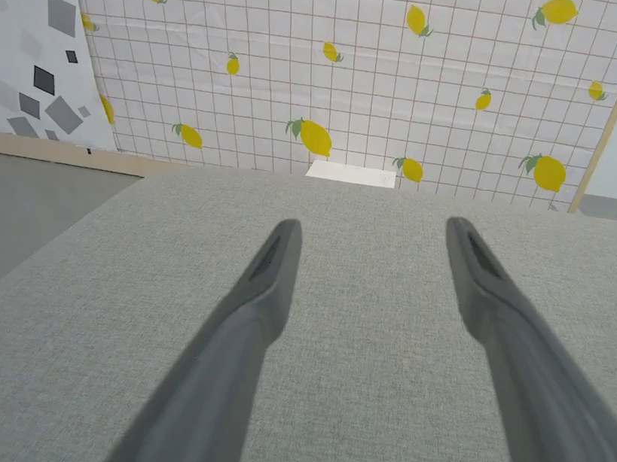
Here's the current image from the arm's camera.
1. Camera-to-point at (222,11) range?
817 mm
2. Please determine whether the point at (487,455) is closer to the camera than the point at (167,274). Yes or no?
Yes
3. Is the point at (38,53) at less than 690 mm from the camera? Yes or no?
No
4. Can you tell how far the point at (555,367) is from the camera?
59 mm
